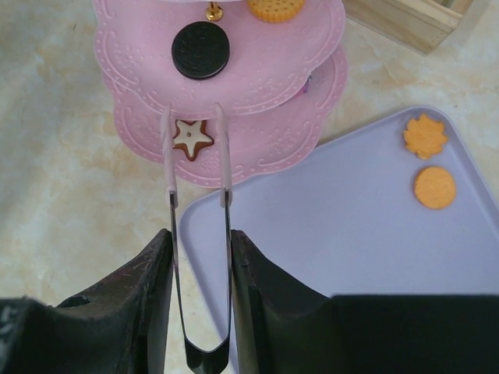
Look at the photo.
Were the orange round at (434,181) moved across to the gripper's other side, would it appear left of the gripper in the image?
Answer:
Yes
If this photo were printed and then turned round through a full circle, which side would the lilac tray at (330,214) be on, right or left?
Answer:
Right
If something struck the lilac tray at (330,214) on its right as seen in the photo, would the lilac tray at (330,214) move toward the middle or the edge of the frame?
Answer:
The middle
If the arm must grab whichever item is horizontally nearer the right edge of the image, which does it take, the black round at (199,46) or the orange round at (434,181)?
Answer:
The orange round
If your eyes travel up the frame, which of the orange round at (434,181) or the black round at (199,46) is the final one they meet?
Answer:
The black round
